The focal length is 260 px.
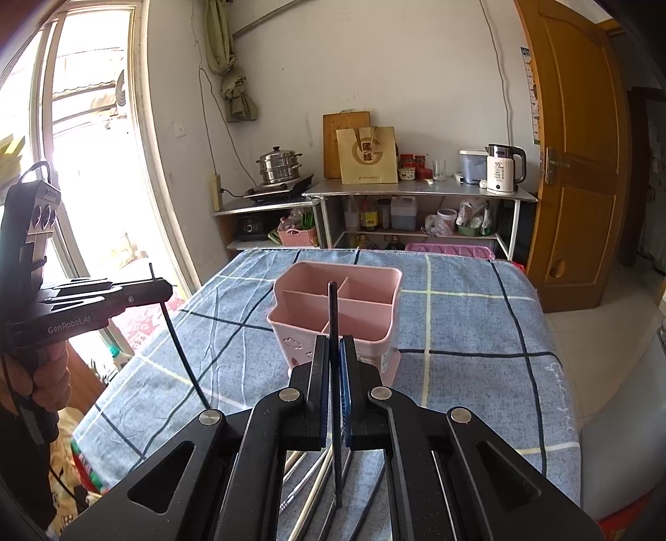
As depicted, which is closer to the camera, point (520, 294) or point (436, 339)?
point (436, 339)

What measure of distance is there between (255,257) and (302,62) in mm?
1472

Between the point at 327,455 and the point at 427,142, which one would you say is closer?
the point at 327,455

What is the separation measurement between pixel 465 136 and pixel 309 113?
1003mm

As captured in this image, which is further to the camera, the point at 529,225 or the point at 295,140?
the point at 295,140

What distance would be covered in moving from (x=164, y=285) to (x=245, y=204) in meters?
1.407

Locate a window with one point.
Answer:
(83,146)

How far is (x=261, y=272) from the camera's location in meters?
0.630

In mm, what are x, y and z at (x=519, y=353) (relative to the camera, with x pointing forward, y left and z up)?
(297, -282, -111)

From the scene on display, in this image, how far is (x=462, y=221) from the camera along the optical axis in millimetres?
1351

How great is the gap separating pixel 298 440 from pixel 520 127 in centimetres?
180.7

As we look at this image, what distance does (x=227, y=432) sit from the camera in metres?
0.062

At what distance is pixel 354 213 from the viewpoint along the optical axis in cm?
156.5

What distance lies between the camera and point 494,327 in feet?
1.161

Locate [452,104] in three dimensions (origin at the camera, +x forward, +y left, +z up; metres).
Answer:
(1.132, -0.718, 1.038)

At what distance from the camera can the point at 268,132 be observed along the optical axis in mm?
1569

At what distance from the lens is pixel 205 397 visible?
31.9 centimetres

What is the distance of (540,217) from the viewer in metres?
0.926
